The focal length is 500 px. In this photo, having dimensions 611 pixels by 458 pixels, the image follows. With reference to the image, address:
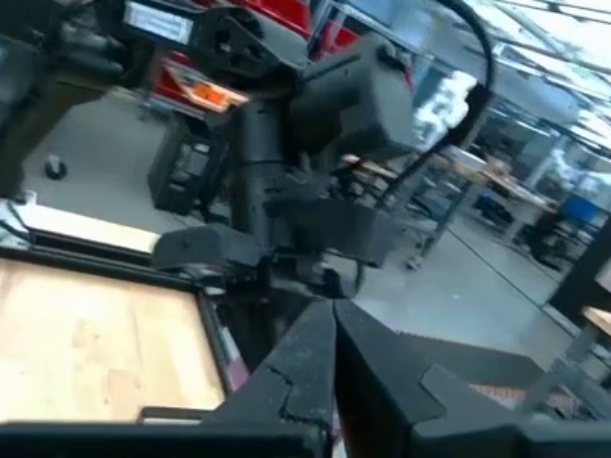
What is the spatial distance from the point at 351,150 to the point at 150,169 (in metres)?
3.17

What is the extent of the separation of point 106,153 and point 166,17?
10.354 feet

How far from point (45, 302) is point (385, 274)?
3.32 metres

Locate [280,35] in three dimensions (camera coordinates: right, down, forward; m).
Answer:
(-0.018, -0.140, 0.361)

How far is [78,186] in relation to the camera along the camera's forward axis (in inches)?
107.86

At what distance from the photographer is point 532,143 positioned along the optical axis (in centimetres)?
560.1

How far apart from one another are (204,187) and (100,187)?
2.017 ft

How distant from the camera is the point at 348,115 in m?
0.31

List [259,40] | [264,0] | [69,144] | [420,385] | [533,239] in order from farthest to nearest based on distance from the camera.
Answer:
[533,239] > [264,0] > [69,144] > [259,40] > [420,385]

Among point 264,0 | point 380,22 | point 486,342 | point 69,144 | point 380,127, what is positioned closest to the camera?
point 380,127

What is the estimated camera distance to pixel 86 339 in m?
0.65

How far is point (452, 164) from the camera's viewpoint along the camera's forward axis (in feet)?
12.35

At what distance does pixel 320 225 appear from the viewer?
1.059 ft

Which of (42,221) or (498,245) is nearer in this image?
(42,221)

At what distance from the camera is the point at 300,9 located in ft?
13.92

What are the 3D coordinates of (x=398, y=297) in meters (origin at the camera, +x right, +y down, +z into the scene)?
(0.665, 0.494, 3.580)

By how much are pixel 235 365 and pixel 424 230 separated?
3.85m

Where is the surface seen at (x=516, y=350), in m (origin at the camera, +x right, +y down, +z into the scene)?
(1.581, 0.908, 3.773)

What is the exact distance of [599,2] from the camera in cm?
433.1

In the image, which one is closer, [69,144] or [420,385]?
[420,385]

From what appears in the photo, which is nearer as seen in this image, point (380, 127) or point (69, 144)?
point (380, 127)

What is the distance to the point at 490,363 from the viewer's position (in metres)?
3.36

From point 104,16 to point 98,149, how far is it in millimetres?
3139
